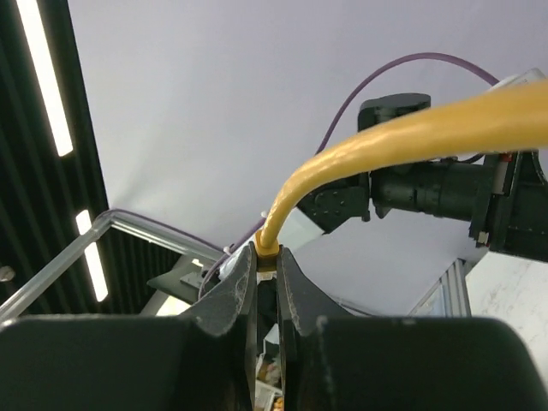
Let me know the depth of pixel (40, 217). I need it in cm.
243.8 centimeters.

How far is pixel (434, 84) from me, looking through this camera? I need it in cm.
54.3 centimeters.

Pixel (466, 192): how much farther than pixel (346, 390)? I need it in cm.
27.9 centimeters.

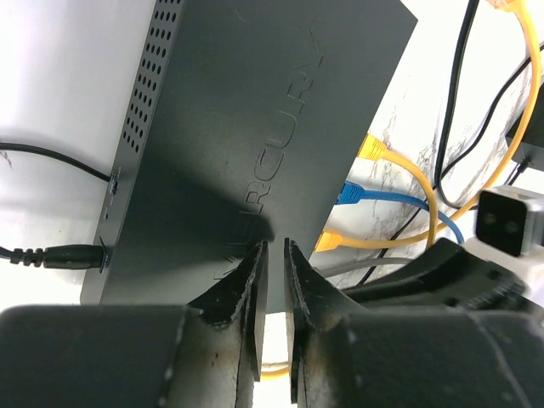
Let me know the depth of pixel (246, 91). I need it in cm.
11.2 centimeters.

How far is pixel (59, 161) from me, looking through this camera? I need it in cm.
11.5 centimeters.

